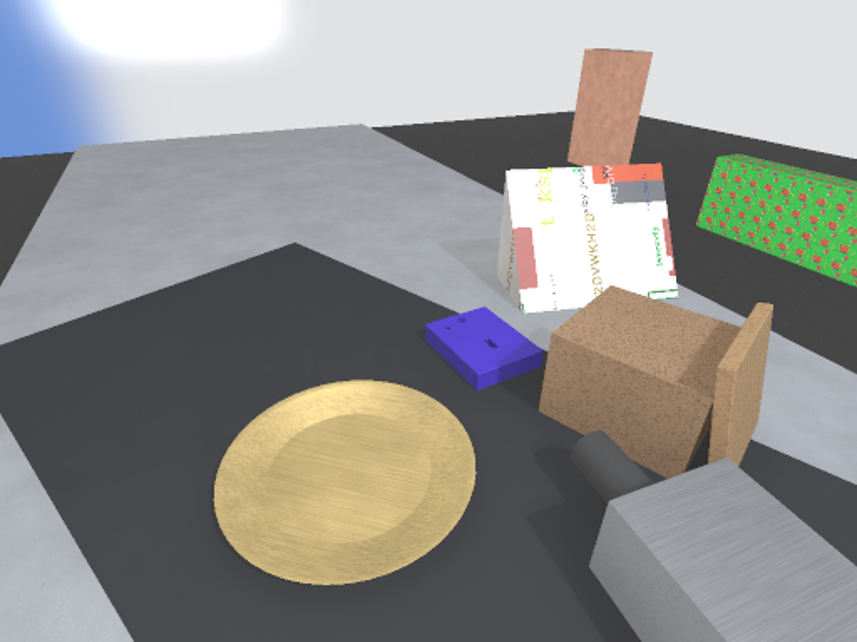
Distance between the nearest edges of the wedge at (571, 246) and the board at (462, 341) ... 3.8 cm
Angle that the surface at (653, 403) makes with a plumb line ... 0 deg
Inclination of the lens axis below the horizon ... 32 deg
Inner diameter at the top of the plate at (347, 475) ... 13.3 cm
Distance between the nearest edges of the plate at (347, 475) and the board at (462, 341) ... 3.5 cm
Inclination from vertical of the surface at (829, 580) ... 90 deg
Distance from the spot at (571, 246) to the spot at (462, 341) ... 15.2 cm
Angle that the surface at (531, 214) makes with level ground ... 55 deg
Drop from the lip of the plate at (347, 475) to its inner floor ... 0.8 cm
